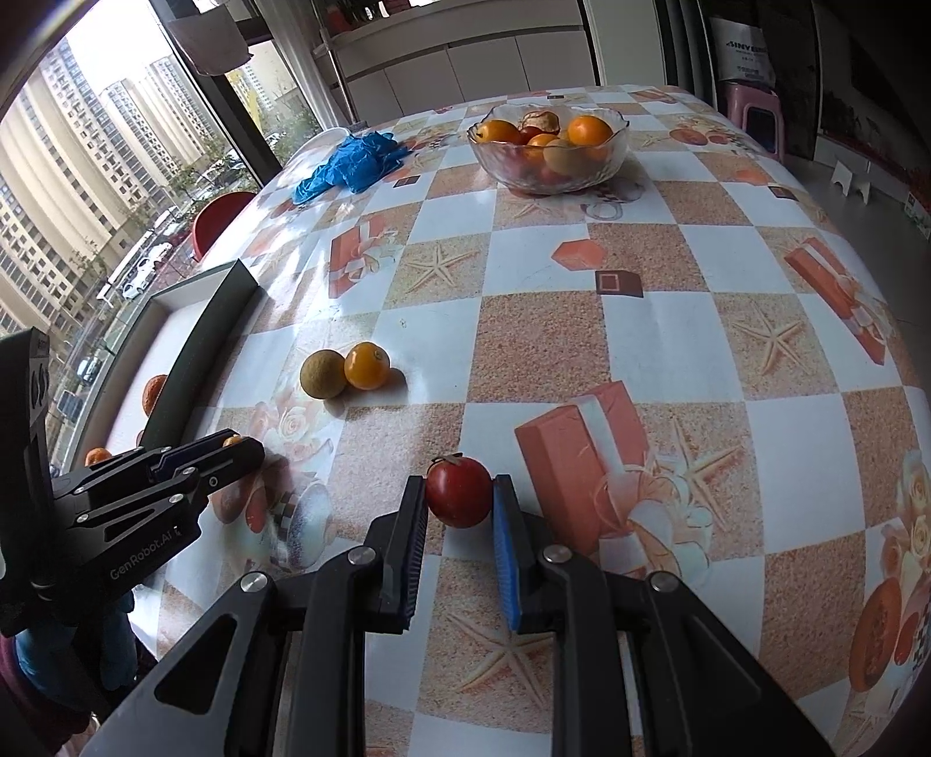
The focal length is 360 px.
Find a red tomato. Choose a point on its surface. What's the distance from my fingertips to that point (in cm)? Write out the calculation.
Where the fingertips would meet: at (459, 497), depth ≈ 12.9 cm
Red tomato: at (457, 482), depth ≈ 11.1 cm
Ahead = object depth − fingertip depth = 11.1 − 12.9 = -1.8 cm
Right of the fingertips ≈ -0.1 cm
Down from the fingertips ≈ -1.0 cm
Distance = √(ahead² + right² + down²) = √((-1.8)² + (-0.1)² + (-1.0)²) = 2.1 cm
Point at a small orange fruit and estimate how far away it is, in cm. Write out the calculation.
Position in the image: (366, 369)
Opposite edges: (367, 342), (367, 389)
Size in the image = 389 − 342 = 47 px
Real size ≈ 2.3 cm
Depth = focal length × real size ÷ size in the image = 360 × 2.3 ÷ 47 = 17.6 cm
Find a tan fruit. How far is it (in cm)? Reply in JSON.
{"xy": [321, 371], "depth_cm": 16.7}
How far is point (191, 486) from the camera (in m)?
0.119
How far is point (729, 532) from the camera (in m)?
0.097
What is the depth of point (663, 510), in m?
0.111
